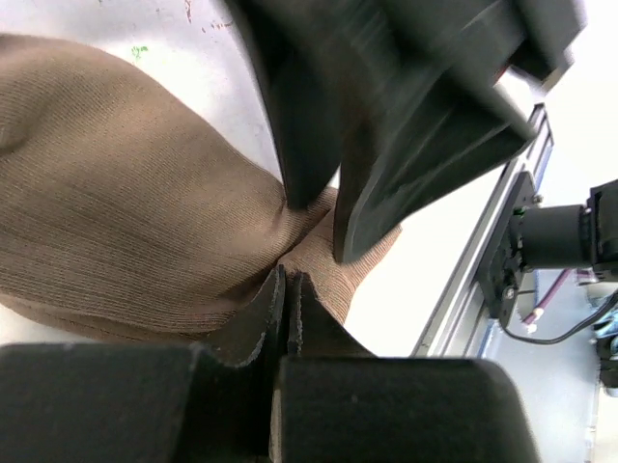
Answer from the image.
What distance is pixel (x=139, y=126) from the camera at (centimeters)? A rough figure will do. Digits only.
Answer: 13
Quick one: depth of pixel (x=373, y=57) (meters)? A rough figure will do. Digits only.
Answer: 0.07
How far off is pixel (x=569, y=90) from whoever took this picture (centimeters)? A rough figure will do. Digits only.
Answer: 54
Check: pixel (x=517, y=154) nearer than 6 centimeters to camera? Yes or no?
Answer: no
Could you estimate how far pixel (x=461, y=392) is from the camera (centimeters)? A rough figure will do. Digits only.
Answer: 3
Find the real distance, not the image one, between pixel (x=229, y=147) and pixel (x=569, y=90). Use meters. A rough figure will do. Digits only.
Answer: 0.59
